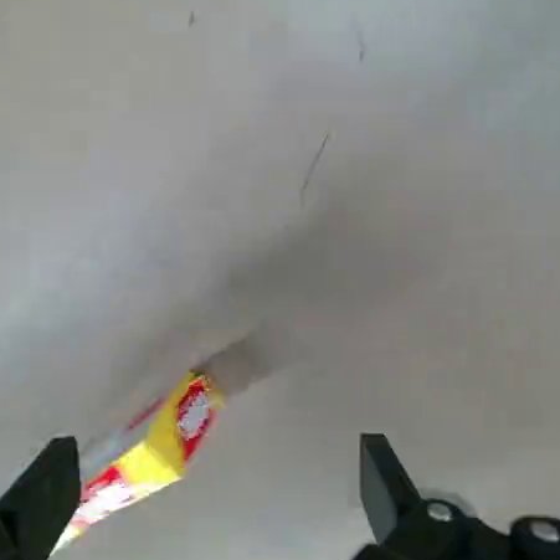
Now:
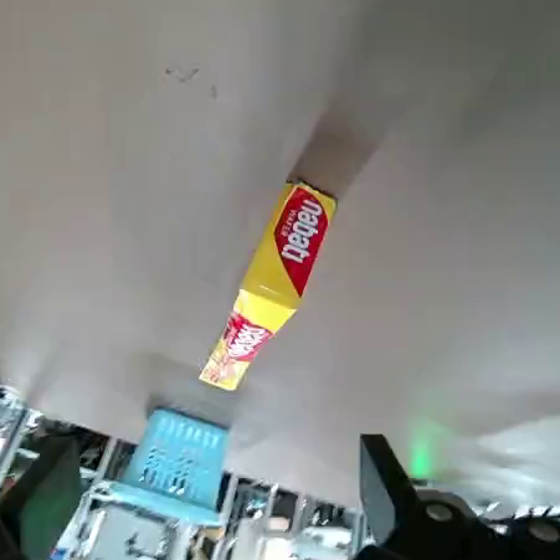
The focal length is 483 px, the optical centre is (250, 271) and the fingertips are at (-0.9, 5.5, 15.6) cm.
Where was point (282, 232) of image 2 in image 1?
[179, 409]
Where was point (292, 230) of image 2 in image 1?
[187, 411]
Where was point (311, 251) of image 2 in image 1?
[197, 433]
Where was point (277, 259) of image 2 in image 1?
[170, 428]
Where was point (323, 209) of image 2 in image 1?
[211, 404]
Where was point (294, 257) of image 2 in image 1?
[184, 434]
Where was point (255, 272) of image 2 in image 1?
[147, 433]
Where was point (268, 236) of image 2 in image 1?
[168, 408]
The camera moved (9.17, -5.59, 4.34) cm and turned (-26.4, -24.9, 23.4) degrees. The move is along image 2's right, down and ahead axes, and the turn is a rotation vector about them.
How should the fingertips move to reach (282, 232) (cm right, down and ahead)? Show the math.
In image 1: (179, 409)
Lens distortion: small
Without the rotation = (179, 409) rotated by (26.4, 24.9, -23.4) degrees = (407, 158)
Parallax in x = 407 - 282 = 125 px
Pixels from centre = 407 - 250 = 157 px
Depth = (focal length * move right - pixels from centre * move ahead) / parallax = (483 * 9.17 - 157 * 4.34) / 125 = (4429.11 - 681.38) / 125 = 3747.73 / 125 = 30.0 cm
Right of the camera = (x - centre x) * depth / focal length = (282 - 250) * 30.0 / 483 = 2.0 cm
Down from the camera = (y - centre y) * depth / focal length = (232 - 271) * 30.0 / 483 = -2.4 cm
From the fingertips = (right, down, depth) - fingertips = (2.0, -2.4, 30.0) - (-0.9, 5.5, 15.6) = (2.9, -7.9, 14.4) cm
If I closed now, would that point be between the fingertips? no
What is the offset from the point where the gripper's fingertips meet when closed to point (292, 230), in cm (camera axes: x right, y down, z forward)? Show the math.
In image 1: (187, 411)
Lens distortion: small
Without the rotation = (187, 411) rotated by (26.4, 24.9, -23.4) degrees = (415, 157)
Parallax in x = 415 - 292 = 123 px
Pixels from centre = 415 - 250 = 165 px
Depth = (focal length * move right - pixels from centre * move ahead) / parallax = (483 * 9.17 - 165 * 4.34) / 123 = (4429.11 - 716.1) / 123 = 3713.01 / 123 = 30.2 cm
Right of the camera = (x - centre x) * depth / focal length = (292 - 250) * 30.2 / 483 = 2.6 cm
Down from the camera = (y - centre y) * depth / focal length = (230 - 271) * 30.2 / 483 = -2.6 cm
From the fingertips = (right, down, depth) - fingertips = (2.6, -2.6, 30.2) - (-0.9, 5.5, 15.6) = (3.5, -8.1, 14.6) cm
If I closed now, would that point be between the fingertips? no
